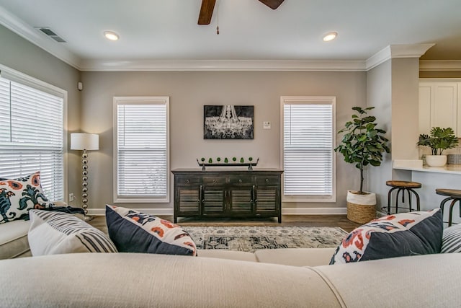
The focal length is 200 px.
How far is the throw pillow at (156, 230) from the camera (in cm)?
84.2
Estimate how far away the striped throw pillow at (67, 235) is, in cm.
77.5
